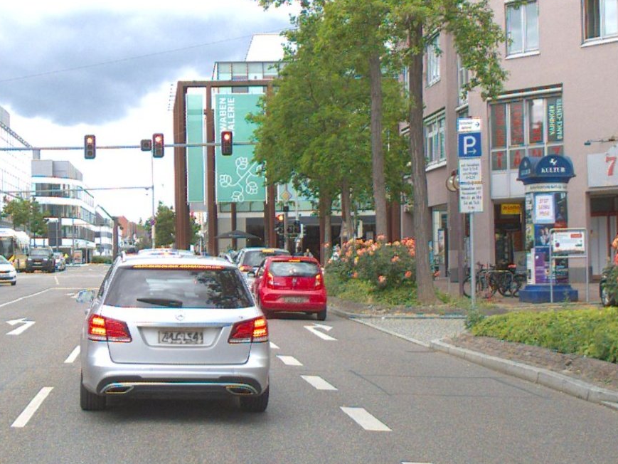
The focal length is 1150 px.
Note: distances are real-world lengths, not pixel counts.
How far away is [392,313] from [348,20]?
265 inches

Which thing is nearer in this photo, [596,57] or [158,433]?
[158,433]

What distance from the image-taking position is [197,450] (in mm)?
8838

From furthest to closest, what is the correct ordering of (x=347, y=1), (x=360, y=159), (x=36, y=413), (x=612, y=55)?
(x=612, y=55) → (x=360, y=159) → (x=347, y=1) → (x=36, y=413)

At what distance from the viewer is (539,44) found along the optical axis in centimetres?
4575

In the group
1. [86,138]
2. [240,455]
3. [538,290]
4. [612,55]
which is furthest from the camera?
[86,138]

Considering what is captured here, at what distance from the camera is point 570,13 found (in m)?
44.9

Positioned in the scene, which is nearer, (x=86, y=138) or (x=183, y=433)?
(x=183, y=433)

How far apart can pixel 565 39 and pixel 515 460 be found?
3807cm

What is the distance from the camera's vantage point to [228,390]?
10053 mm

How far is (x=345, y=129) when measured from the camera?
139ft

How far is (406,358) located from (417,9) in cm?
1142

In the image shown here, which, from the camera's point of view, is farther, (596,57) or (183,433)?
(596,57)

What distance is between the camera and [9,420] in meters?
10.0

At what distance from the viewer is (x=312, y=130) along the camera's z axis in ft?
147

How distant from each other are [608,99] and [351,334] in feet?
80.3

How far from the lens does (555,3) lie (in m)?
45.3

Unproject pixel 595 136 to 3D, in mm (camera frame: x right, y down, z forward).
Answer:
(10572, -3352, 44193)

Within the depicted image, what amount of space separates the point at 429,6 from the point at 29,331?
1298 centimetres

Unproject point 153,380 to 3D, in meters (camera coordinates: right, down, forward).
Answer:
(-1.36, 1.24, 9.99)

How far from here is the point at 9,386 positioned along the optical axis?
41.9ft

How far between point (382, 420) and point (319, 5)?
24713 millimetres

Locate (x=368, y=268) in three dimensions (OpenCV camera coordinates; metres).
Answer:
(1.57, 0.94, 31.50)
